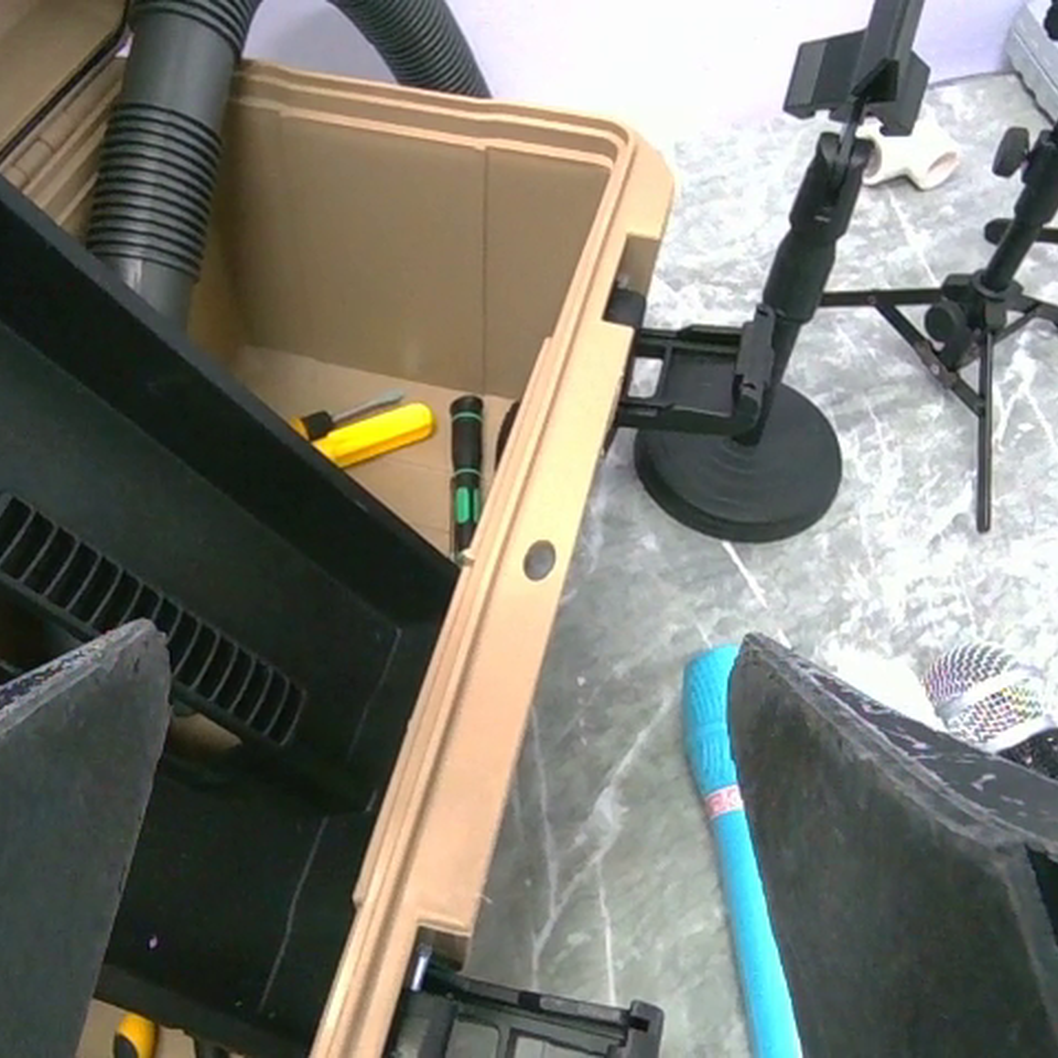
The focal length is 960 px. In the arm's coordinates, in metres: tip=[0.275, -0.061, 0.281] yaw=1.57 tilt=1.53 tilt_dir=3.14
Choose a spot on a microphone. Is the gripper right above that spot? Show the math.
Microphone: at (979, 684)
Where the gripper would land: (458, 853)
Error right in the image ≈ 0.212 m
Error up in the image ≈ 0.114 m
Image right, in the arm's axes = (cos(yaw), sin(yaw)) = (cos(1.57), sin(1.57)) = (0.001, 1.000)
Image up, in the arm's axes = (-sin(yaw), cos(yaw)) = (-1.000, 0.001)
Move = error right × image right + error up × image up = 0.212 × (0.001, 1.000) + 0.114 × (-1.000, 0.001) = (-0.114, 0.212) m
Goal = tip + move = (0.275, -0.061) + (-0.114, 0.212) = (0.161, 0.151) m
Length of the move = √((-0.114)² + 0.212²) = 0.241 m
Lined up (within 0.02 m)? 0.241 ≥ 0.02, so no
